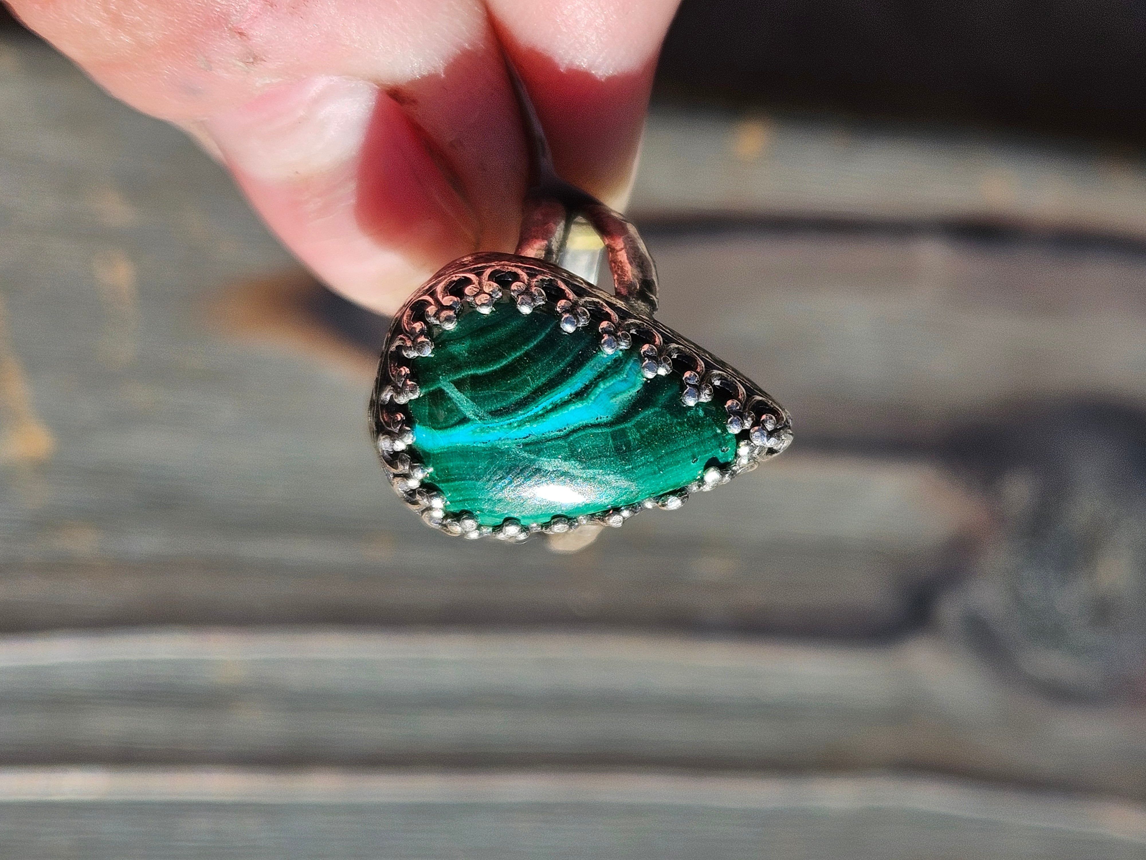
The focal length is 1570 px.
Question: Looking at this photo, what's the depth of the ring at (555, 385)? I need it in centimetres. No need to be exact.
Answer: 11 cm

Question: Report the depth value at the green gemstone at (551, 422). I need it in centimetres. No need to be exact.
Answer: 11 cm

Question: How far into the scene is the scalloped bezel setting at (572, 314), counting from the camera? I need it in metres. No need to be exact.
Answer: 0.11 m

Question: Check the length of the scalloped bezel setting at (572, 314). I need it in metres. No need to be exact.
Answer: 0.03 m

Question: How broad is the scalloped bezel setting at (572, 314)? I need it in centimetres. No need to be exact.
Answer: 2 cm

